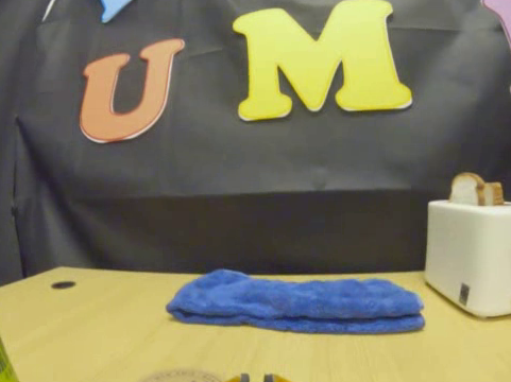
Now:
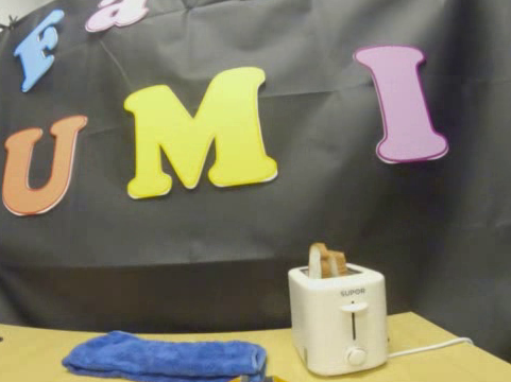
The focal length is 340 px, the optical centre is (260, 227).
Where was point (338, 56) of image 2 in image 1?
[461, 0]
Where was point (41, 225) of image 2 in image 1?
[129, 152]
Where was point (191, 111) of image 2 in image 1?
[313, 34]
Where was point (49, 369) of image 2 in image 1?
[144, 319]
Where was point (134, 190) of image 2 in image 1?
[246, 111]
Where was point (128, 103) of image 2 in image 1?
[237, 24]
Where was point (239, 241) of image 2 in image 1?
[372, 172]
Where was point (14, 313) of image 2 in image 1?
[84, 255]
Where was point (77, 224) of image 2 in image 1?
[173, 149]
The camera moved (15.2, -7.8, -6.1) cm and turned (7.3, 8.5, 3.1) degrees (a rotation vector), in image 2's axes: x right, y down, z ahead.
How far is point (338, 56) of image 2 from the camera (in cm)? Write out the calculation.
In image 1: (461, 0)
Lens distortion: too large to triangulate
Estimated depth ≈ 66.6 cm
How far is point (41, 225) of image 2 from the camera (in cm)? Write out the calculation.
In image 1: (129, 152)
Lens distortion: too large to triangulate
Estimated depth ≈ 74.7 cm
